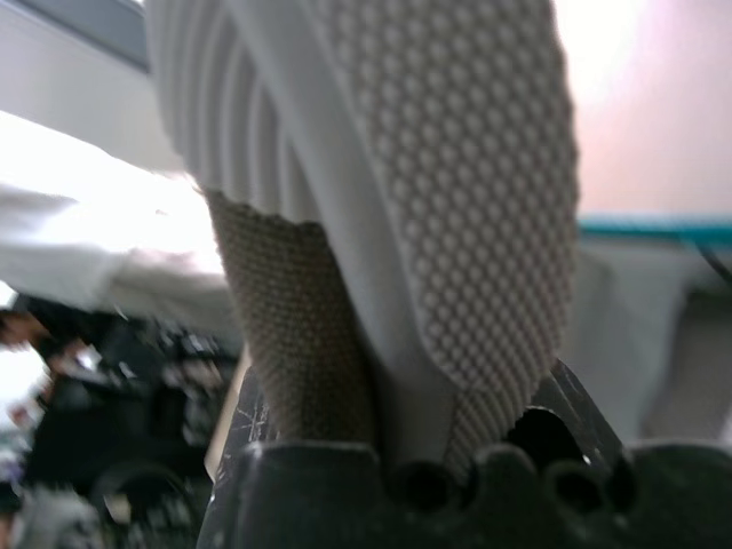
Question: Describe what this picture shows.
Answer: A pale, textured object that looks like a shoe sole is held up close at a dark gripper, with a blurry, cluttered room behind it.

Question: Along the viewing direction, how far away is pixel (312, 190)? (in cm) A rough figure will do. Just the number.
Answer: 6

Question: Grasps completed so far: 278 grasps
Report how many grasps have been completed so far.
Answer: 278 grasps have been completed so far.

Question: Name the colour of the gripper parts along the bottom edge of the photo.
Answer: The gripper parts are black.

